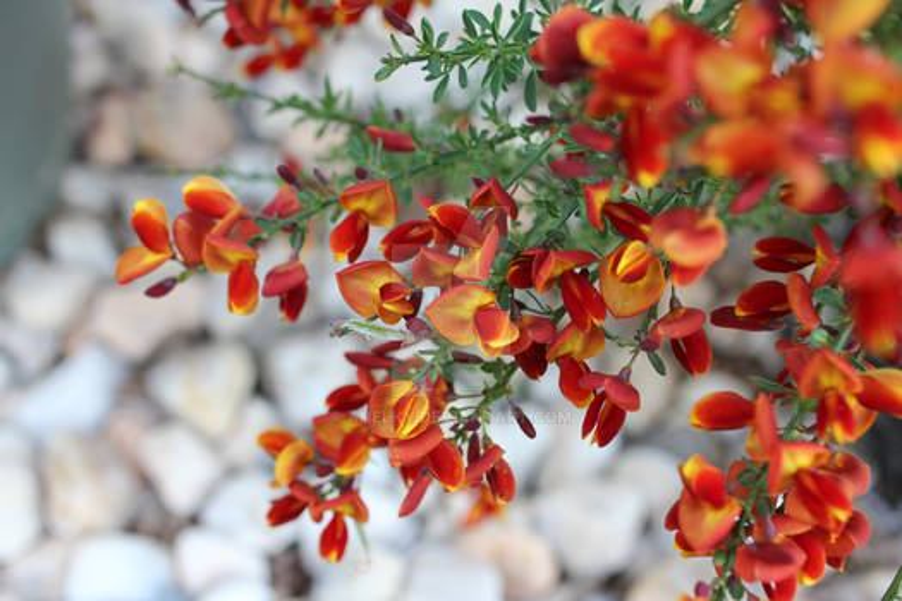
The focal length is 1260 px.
The picture puts the orange flower near 701,507 at a depth of 277 mm.
The width across the orange flower near 701,507 works out to 15 mm.
The distance from the camera to the green stem near 270,100 is 382 mm.
